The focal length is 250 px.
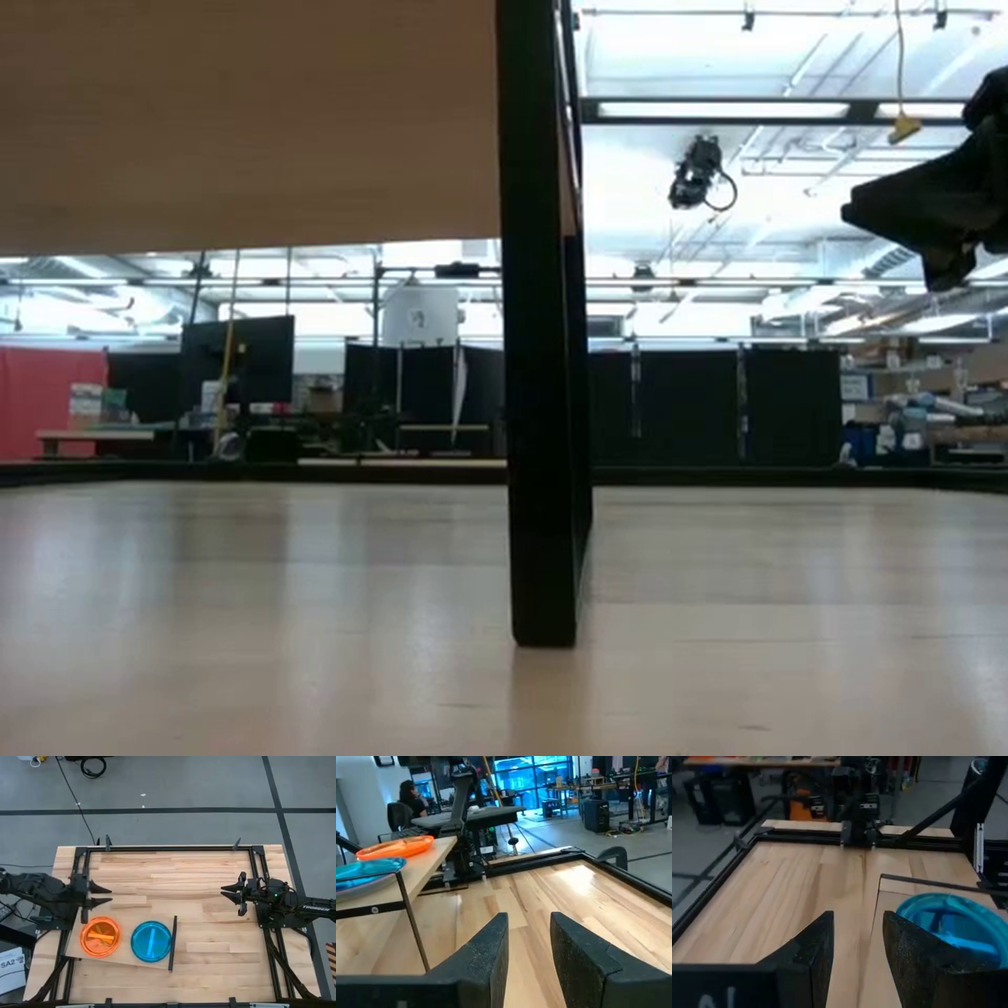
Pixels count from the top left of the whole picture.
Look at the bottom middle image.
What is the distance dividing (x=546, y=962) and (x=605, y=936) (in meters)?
0.110

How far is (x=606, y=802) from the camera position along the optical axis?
14.356 ft

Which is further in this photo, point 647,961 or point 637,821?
point 637,821

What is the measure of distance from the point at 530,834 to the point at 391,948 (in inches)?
183.60

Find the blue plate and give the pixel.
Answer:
(344, 873)

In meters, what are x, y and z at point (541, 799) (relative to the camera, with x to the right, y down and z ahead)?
(0.757, -1.696, 5.158)

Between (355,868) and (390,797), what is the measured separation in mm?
4109

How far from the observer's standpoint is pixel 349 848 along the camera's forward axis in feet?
2.227

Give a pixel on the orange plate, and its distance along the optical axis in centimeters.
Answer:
(397,848), 53.2 centimeters

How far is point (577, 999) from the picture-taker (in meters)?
0.077

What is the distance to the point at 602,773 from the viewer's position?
15.460 feet

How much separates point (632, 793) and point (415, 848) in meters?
4.677

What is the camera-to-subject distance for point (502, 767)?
492.8cm

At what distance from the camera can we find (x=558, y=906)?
523mm

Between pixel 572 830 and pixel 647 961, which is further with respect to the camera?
pixel 572 830

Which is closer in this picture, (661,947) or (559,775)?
(661,947)

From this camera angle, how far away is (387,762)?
0.495 meters

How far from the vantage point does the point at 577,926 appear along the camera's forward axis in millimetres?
89

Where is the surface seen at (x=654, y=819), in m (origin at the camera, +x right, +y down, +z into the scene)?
(2.692, -1.115, 4.442)
